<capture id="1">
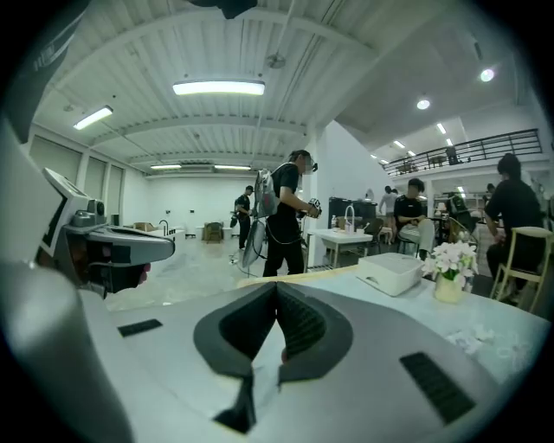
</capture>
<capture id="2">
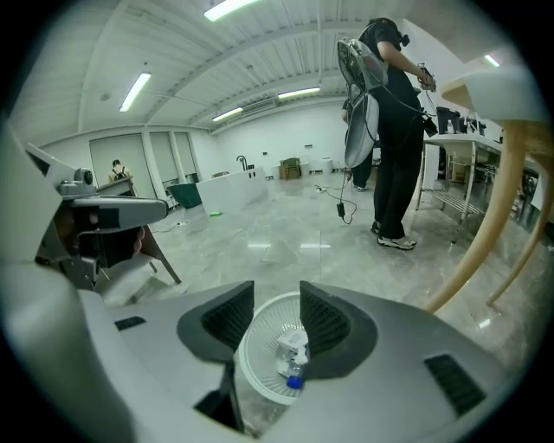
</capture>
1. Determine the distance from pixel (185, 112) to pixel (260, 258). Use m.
4.83 m.
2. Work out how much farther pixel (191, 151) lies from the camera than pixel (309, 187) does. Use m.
1.52 m.
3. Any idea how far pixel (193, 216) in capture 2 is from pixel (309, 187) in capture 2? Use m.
2.34 m.
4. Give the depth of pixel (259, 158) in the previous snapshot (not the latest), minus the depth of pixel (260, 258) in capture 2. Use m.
2.92 m.
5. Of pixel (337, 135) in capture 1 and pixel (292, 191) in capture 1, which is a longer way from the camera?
Pixel (337, 135) in capture 1.
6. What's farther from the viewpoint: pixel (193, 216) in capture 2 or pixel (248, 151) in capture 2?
Pixel (248, 151) in capture 2.
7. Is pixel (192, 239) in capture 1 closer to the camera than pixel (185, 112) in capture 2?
No.
